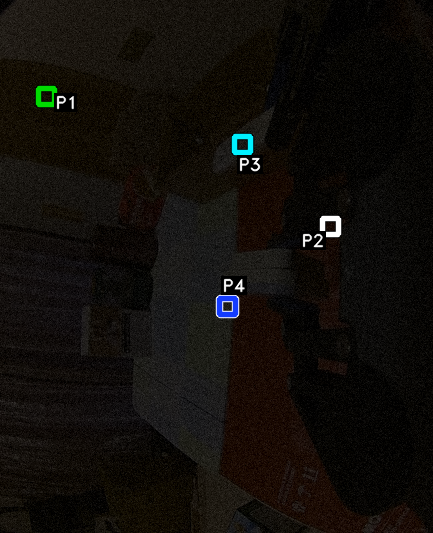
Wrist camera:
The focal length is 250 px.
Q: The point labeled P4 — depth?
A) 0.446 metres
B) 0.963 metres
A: A) 0.446 metres
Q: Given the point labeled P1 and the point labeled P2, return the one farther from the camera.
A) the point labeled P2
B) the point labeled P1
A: B) the point labeled P1
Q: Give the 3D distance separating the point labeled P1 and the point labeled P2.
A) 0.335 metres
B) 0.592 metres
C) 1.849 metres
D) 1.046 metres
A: D) 1.046 metres
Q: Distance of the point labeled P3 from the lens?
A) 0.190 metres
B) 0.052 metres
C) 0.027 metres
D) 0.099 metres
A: A) 0.190 metres
